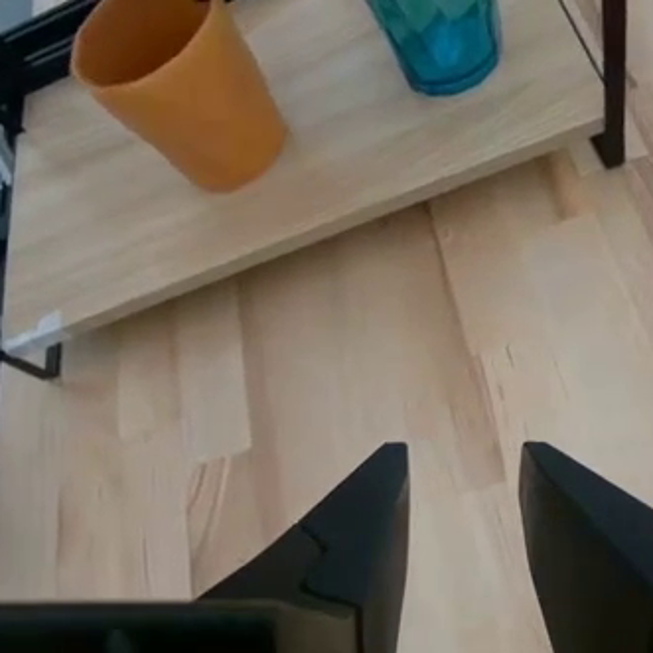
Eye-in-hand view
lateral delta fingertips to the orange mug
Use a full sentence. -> To line the gripper up with the orange mug, it needs to move 13.0 centimeters to the left.
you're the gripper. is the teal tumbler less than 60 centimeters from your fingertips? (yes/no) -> yes
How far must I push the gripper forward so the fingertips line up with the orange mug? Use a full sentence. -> Along the tool axis, the orange mug sits beyond the tool tip by 24.8 centimeters.
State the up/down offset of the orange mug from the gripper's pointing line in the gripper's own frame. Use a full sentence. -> In the gripper frame, the vertical correction needed to align with the orange mug is 8.2 centimeters up.
